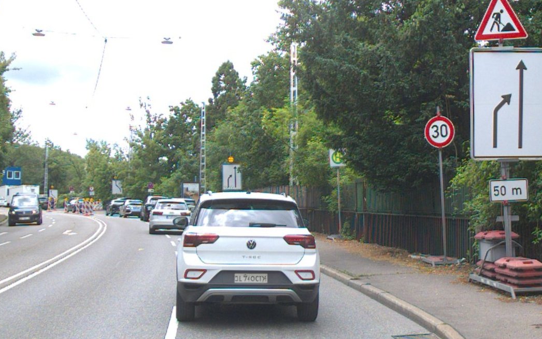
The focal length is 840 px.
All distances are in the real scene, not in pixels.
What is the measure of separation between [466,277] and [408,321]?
14.0 feet

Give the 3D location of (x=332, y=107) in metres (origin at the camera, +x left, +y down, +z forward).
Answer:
(-1.48, -1.42, 20.09)

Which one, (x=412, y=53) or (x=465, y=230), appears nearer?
(x=465, y=230)

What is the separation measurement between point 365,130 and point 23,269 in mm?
8335

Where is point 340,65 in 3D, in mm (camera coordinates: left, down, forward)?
(-1468, -2088, 17651)

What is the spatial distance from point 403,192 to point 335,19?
4.56 meters

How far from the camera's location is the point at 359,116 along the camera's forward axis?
1808cm

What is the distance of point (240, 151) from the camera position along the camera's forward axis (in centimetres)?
5372

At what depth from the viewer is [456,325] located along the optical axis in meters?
9.29

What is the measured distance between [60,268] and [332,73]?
24.1 ft

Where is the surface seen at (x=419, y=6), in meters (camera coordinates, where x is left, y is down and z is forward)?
(-3.05, -3.19, 17.15)

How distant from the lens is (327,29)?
18.8 m

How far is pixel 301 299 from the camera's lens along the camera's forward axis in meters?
9.44

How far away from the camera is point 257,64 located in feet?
161

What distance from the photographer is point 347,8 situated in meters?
20.4

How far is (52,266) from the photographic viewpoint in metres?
18.4

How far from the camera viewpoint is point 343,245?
79.8ft

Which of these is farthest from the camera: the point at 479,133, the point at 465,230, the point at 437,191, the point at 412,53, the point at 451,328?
the point at 437,191

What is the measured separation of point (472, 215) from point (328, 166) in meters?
15.0

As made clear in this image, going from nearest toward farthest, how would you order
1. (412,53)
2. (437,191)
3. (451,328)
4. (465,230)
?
(451,328) < (465,230) < (412,53) < (437,191)

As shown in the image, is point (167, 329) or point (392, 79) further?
point (392, 79)

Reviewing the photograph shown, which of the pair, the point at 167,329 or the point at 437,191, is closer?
the point at 167,329

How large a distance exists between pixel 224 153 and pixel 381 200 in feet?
108
